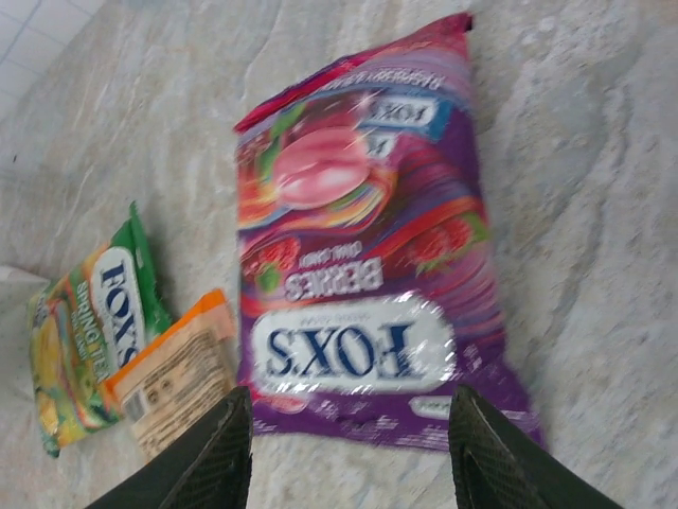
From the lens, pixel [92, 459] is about 30.0 cm away.
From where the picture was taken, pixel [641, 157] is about 13.2 cm away.
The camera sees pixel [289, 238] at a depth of 18.0 cm.
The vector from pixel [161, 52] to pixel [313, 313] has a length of 29.4 cm.
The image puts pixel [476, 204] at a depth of 14.1 cm.
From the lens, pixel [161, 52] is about 34.3 cm away.
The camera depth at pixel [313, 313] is 17.0 cm.
